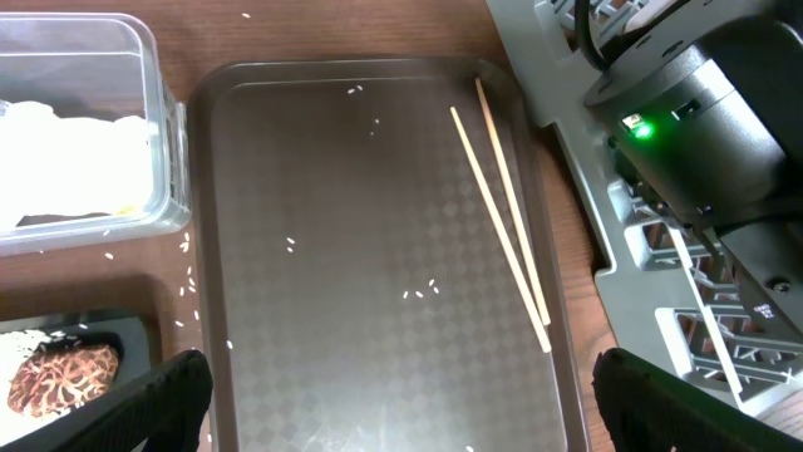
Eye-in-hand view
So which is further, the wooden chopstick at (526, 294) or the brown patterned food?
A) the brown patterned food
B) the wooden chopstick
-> B
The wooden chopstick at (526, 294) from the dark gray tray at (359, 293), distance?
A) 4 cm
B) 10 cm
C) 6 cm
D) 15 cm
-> D
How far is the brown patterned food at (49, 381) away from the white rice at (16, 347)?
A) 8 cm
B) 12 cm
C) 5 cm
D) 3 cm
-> C
